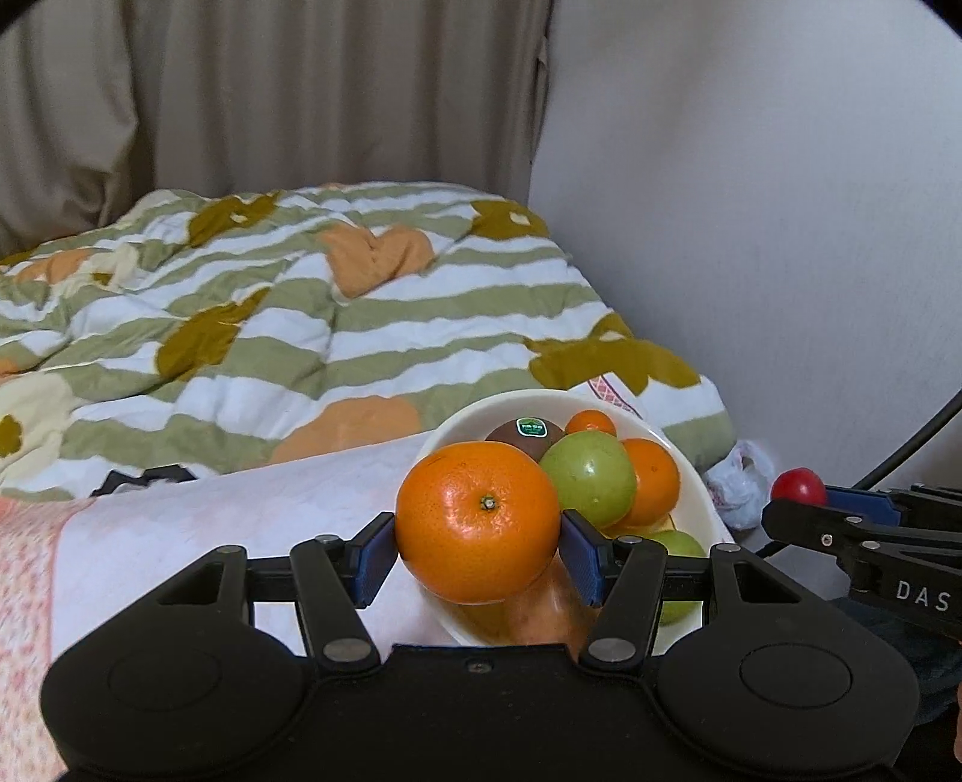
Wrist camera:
Q: the large orange @ (479, 511), width
Use cm. Just the number.
A: 5.2
Q: hey which is further back, the large orange @ (479, 511) or the white bowl @ (696, 517)
A: white bowl
